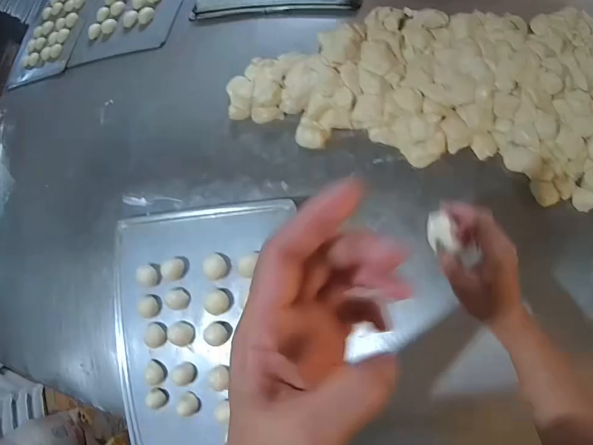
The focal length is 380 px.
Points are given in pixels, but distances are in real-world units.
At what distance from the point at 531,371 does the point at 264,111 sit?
530 mm

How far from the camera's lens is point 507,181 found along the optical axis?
50.1 cm

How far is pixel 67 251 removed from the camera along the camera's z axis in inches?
26.89

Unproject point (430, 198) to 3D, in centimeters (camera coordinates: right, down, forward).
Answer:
(19.4, -3.8, 52.4)

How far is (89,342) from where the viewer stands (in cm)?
64.3

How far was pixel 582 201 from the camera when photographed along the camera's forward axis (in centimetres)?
45.2

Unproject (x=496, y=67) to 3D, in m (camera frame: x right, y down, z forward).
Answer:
(0.282, -0.243, 0.466)

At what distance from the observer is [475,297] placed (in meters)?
0.359

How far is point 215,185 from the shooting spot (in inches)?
23.96

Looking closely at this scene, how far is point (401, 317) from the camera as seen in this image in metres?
0.523

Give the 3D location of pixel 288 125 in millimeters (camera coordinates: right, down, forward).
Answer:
(-17, -158, 602)

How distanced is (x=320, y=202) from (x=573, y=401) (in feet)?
1.227

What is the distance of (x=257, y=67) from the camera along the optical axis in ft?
1.930

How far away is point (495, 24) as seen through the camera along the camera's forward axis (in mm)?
500

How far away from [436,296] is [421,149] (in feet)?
0.717

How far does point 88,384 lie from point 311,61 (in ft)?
2.411
